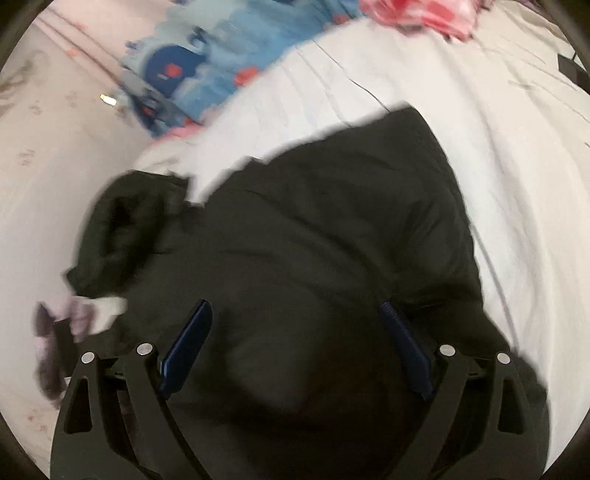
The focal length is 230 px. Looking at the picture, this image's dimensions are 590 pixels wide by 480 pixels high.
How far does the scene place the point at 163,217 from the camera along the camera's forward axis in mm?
458

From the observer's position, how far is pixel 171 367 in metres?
0.064

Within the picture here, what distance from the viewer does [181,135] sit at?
683 millimetres

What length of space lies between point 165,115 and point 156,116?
4.9 centimetres

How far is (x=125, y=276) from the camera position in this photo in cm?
41.2

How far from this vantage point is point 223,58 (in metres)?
0.543

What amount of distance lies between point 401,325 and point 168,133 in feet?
3.112

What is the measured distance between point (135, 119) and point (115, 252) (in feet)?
2.628

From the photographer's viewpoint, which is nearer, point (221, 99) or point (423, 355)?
point (423, 355)

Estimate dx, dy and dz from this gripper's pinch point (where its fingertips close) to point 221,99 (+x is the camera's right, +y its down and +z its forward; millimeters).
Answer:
(-250, -525, 523)

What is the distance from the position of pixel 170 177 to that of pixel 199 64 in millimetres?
430

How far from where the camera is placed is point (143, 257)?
42.6 centimetres

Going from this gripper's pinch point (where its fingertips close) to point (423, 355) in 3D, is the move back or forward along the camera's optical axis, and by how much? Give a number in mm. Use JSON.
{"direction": "back", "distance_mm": 65}

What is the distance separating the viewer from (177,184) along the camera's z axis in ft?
1.622

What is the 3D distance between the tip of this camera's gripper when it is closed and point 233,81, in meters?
0.771

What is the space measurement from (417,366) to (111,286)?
601 millimetres

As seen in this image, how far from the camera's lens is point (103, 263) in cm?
37.4

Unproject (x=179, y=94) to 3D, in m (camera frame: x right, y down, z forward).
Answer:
(-0.406, -0.517, 0.608)

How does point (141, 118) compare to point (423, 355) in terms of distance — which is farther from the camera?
point (141, 118)

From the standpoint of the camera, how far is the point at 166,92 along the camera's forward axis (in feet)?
1.926

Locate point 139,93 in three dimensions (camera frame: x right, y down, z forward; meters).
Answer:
(-0.608, -0.578, 0.598)

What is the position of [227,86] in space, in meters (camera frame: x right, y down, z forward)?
(-0.223, -0.522, 0.621)
